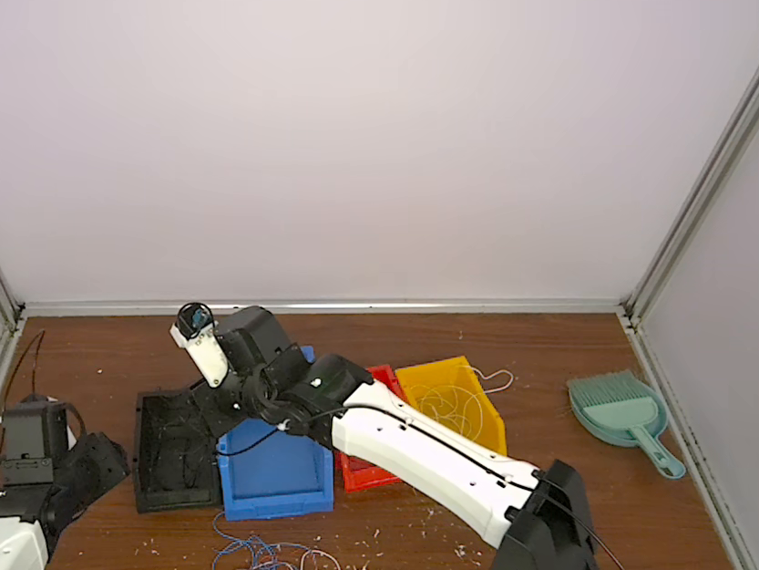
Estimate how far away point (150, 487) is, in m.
0.997
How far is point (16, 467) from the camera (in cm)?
65.7
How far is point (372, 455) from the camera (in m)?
0.607
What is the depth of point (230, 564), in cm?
91.9
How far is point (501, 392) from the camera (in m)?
1.001
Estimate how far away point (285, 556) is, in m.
0.923
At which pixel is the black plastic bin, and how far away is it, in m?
(177, 444), 1.038 m
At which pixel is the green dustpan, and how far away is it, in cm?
(605, 404), 108.4 cm
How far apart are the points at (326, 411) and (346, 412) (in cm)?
1.8
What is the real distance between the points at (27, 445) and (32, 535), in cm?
11.6
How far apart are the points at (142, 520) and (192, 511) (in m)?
0.073
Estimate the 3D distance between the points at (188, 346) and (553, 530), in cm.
43.0
